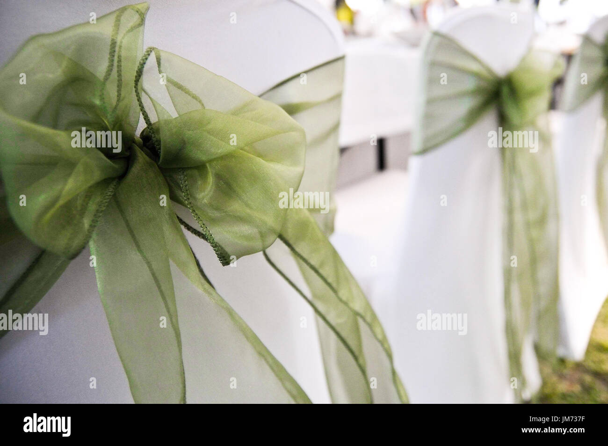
> Which one is deeper in the image, pixel (x=159, y=295) or the white chair cover at (x=458, y=244)?
(A) the white chair cover at (x=458, y=244)
(B) pixel (x=159, y=295)
(A)
> Which one is deeper in the image, pixel (x=242, y=49) or pixel (x=509, y=253)?
(A) pixel (x=242, y=49)
(B) pixel (x=509, y=253)
(B)
> How far is the green bow at (x=522, y=171) located from the white chair cover at (x=458, y=244)?
(A) 0.23 m
(B) 0.99 m
(C) 2.09 m
(D) 0.47 m
(A)
> distance from camera to the ribbon tail at (x=529, y=253)?
(A) 1.56 m
(B) 0.20 m
(C) 0.79 m
(D) 0.40 m
(A)
> Looking at this photo, what's the depth of the green bow at (x=522, y=171)?
(A) 3.04 m
(B) 1.48 m
(C) 4.36 m
(D) 2.12 m
(B)
> What distance is pixel (x=445, y=241) from the camera at?
(A) 1.42 m
(B) 0.87 m
(A)
